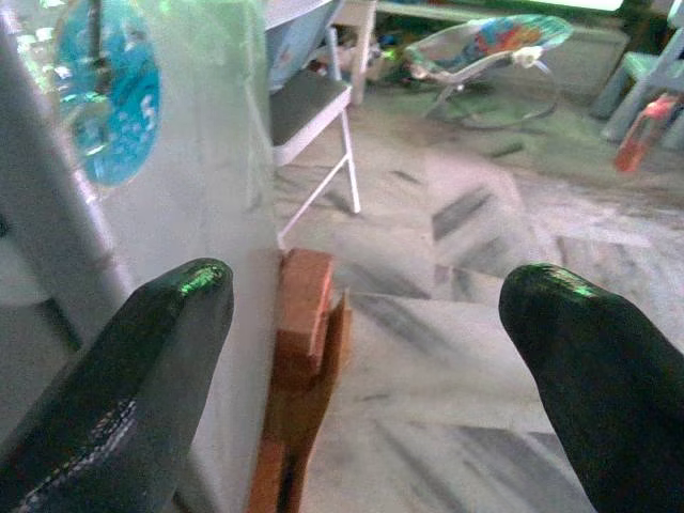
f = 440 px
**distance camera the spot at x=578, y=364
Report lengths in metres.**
Around 0.075 m

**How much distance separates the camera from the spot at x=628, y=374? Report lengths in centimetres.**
Around 6.4 cm

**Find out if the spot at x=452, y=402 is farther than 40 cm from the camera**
Yes

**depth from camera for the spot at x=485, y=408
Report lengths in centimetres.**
Around 89.1 cm

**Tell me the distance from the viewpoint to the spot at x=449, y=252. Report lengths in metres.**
Around 1.217 m

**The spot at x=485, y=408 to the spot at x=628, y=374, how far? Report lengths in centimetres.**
Around 91.2 cm

